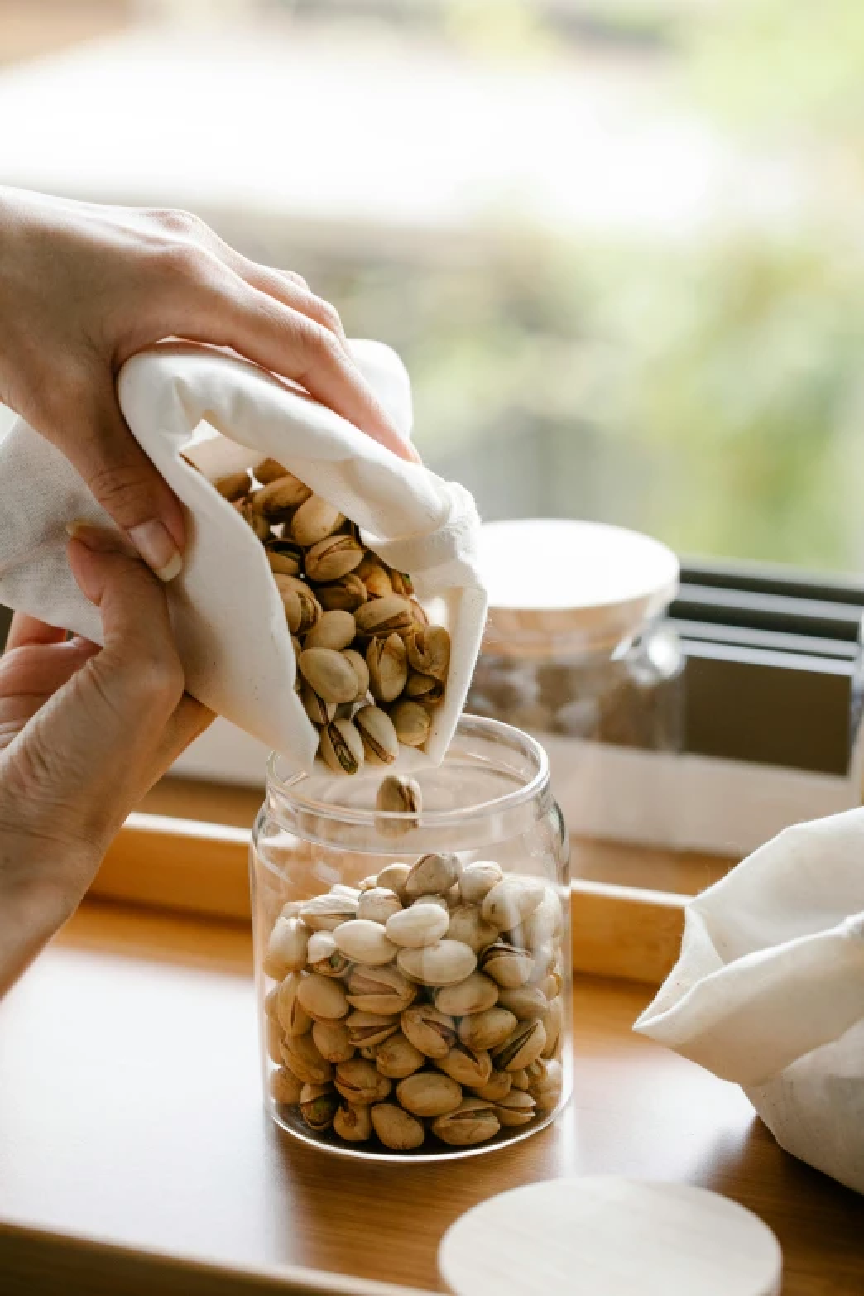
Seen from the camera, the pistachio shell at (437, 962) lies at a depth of 0.672m.
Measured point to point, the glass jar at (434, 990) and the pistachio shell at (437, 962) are 0.008m apart.
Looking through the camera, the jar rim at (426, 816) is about 0.682m away.
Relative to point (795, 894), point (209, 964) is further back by 0.109m.
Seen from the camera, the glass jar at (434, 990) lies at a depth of 0.675m.
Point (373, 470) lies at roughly 0.646m from the camera.
